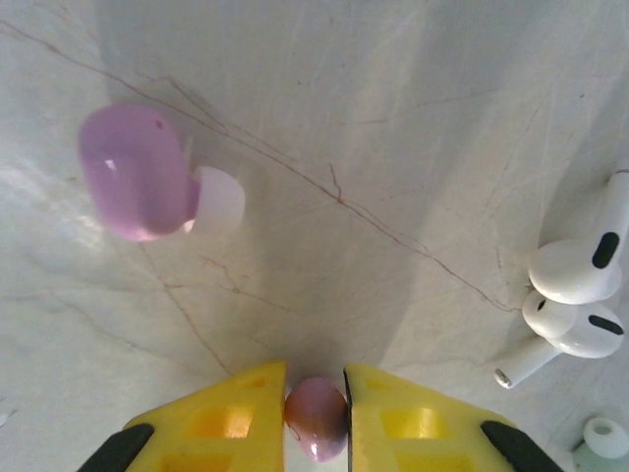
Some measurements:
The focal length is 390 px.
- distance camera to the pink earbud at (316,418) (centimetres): 9
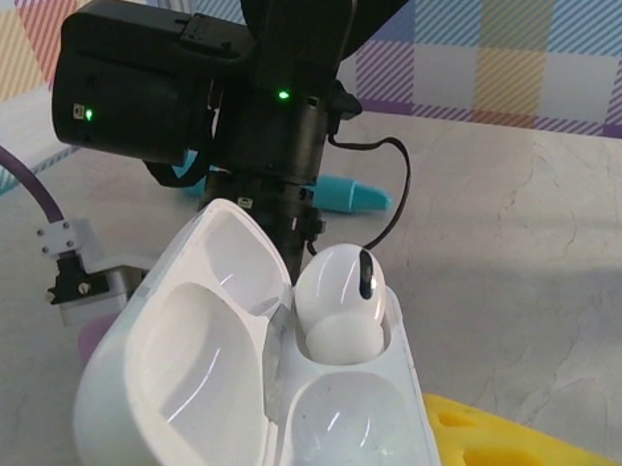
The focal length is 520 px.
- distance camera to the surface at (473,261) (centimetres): 43
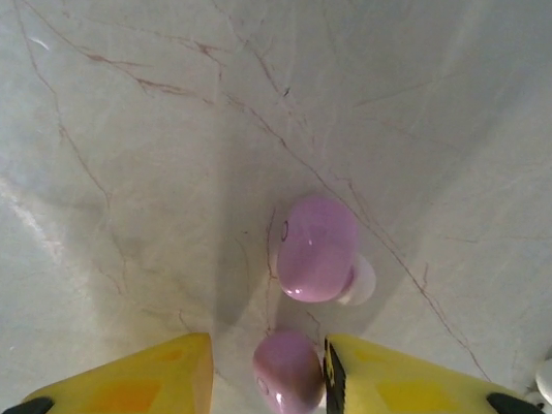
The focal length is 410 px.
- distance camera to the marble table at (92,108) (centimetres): 7
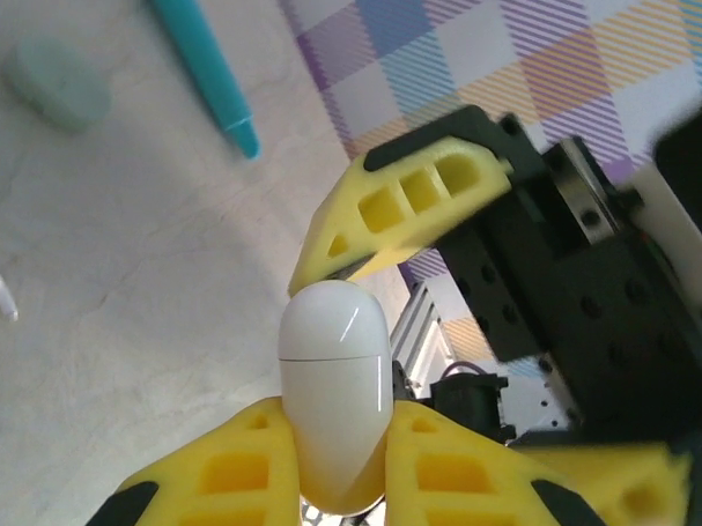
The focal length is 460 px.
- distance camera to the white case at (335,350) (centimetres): 8
